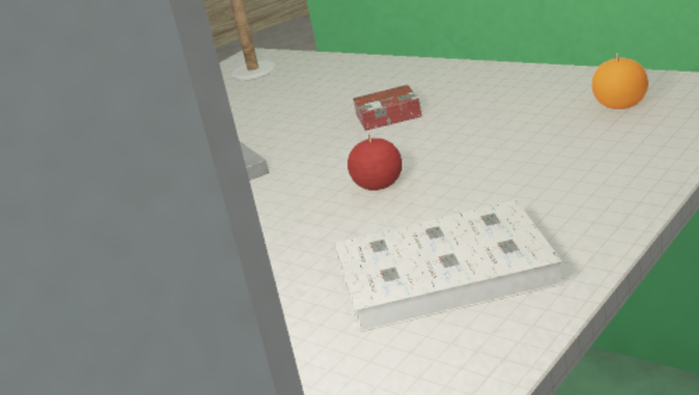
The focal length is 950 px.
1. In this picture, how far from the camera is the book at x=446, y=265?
94.9 cm.
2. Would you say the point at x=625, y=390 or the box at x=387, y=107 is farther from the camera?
The point at x=625, y=390.
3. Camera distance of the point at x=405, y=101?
134.6 cm.
